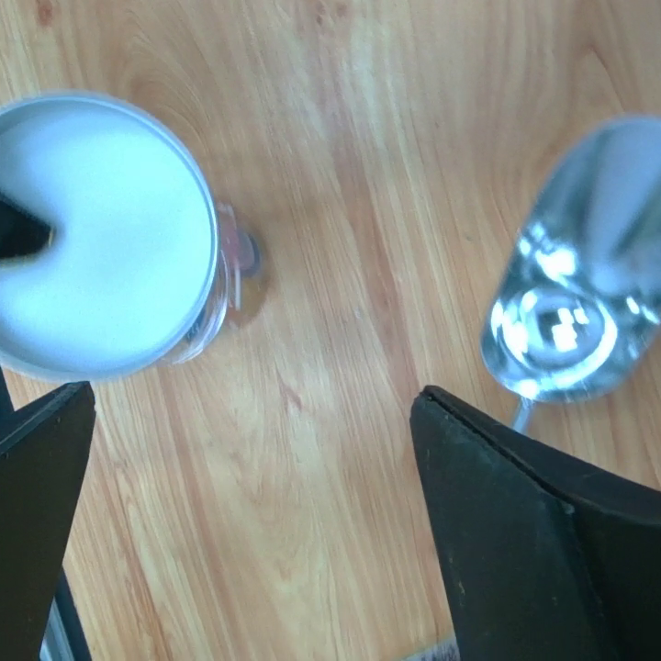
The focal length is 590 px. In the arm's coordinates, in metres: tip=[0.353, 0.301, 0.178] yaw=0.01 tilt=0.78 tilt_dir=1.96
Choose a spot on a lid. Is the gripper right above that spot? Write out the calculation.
Lid: pixel (84, 249)
Going straight down, the gripper lands at: (363, 310)
Offset right in the image: about -0.061 m
Offset up in the image: about 0.036 m
Image right, in the arm's axes = (cos(yaw), sin(yaw)) = (cos(0.01), sin(0.01)) = (1.000, 0.010)
Image up, in the arm's axes = (-sin(yaw), cos(yaw)) = (-0.010, 1.000)
Move = offset right * image right + offset up * image up = -0.061 * (1.000, 0.010) + 0.036 * (-0.010, 1.000) = (-0.061, 0.035) m
Target = tip + move = (0.353, 0.301) + (-0.061, 0.035) = (0.292, 0.336) m
Length of the move = sqrt((-0.061)^2 + 0.035^2) = 0.070 m
Lined up (within 0.02 m)? 0.070 >= 0.02, so no
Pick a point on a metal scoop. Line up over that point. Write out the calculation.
Metal scoop: pixel (595, 262)
Going straight down, the gripper lands at: (363, 310)
Offset right in the image: about 0.093 m
Offset up in the image: about 0.029 m
Image right, in the arm's axes = (cos(yaw), sin(yaw)) = (cos(0.01), sin(0.01)) = (1.000, 0.010)
Image up, in the arm's axes = (-sin(yaw), cos(yaw)) = (-0.010, 1.000)
Move = offset right * image right + offset up * image up = 0.093 * (1.000, 0.010) + 0.029 * (-0.010, 1.000) = (0.093, 0.030) m
Target = tip + move = (0.353, 0.301) + (0.093, 0.030) = (0.446, 0.331) m
Length of the move = sqrt(0.093^2 + 0.030^2) = 0.098 m
Lined up already (within 0.02 m)? 0.098 >= 0.02, so no
